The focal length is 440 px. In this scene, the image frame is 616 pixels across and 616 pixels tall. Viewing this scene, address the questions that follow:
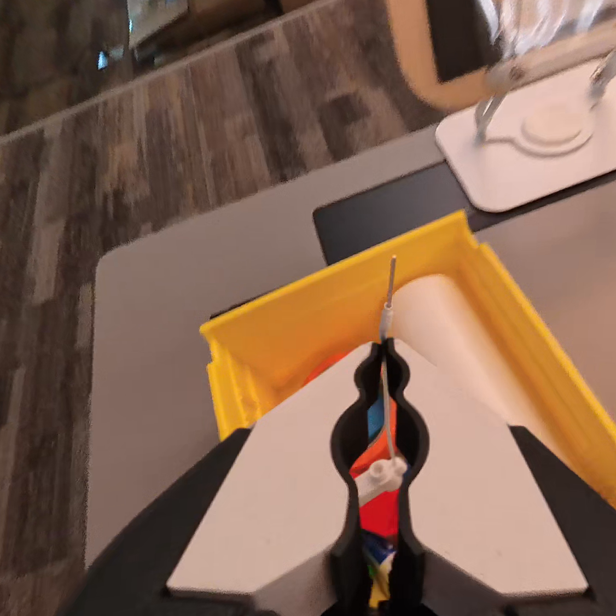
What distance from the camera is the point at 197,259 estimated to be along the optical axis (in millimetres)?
557

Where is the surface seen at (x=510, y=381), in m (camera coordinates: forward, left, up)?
(0.276, -0.139, -0.051)

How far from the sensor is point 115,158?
7.687ft

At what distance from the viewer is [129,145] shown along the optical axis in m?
2.371

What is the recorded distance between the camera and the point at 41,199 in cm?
234.8

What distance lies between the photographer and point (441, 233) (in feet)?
1.082

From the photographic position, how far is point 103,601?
63 mm

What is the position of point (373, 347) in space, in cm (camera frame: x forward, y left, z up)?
(12.5, -2.0, -1.3)

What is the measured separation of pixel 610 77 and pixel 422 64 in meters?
0.274

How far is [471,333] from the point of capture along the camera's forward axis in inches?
11.86

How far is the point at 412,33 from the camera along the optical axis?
33.9 cm

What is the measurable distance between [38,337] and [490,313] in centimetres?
183.9

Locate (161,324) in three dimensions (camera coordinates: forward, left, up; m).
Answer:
(0.516, 0.149, -0.027)

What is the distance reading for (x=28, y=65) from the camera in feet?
10.908
